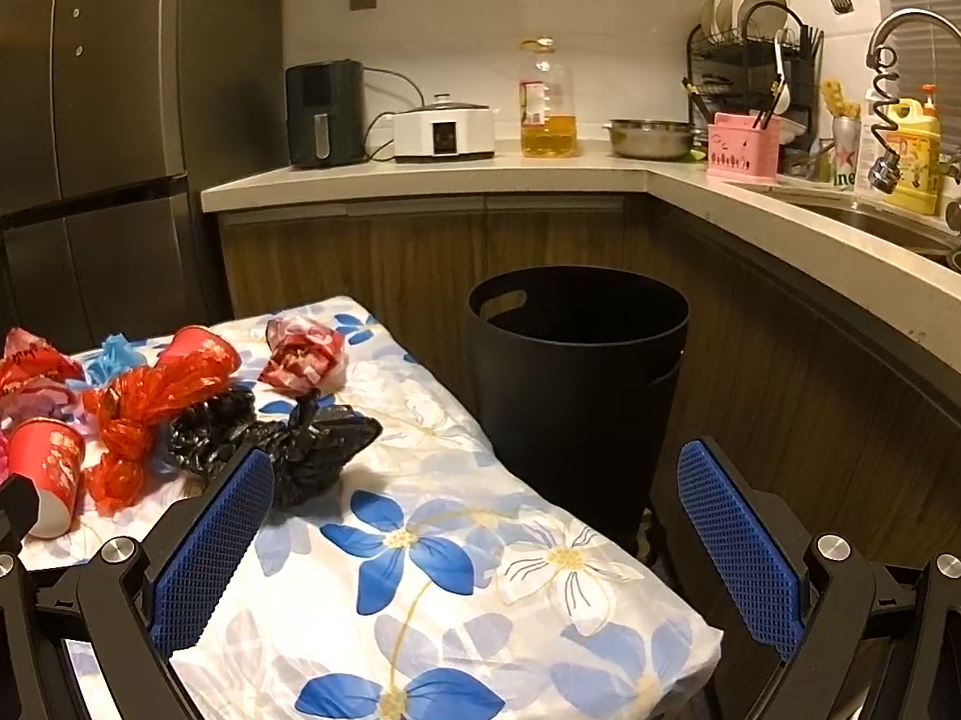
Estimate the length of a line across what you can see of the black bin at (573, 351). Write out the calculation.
True span ~ 19.7 cm
Edges: (471, 375), (667, 420)
Apparent span = sqrt((667 - 471)**2 + (420 - 375)**2) = 201 px
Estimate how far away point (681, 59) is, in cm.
136.4
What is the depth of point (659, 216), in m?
0.95
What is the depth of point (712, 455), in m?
0.10
